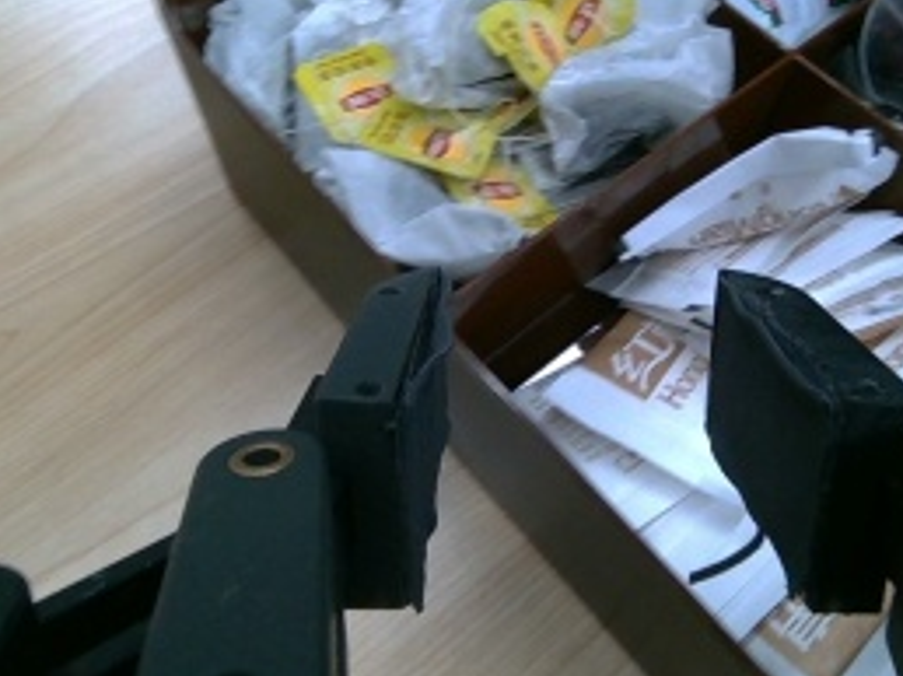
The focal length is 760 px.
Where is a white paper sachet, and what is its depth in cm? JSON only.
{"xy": [806, 176], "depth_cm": 17.6}
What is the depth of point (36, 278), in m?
0.207
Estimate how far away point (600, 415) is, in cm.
17.0
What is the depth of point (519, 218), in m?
0.192
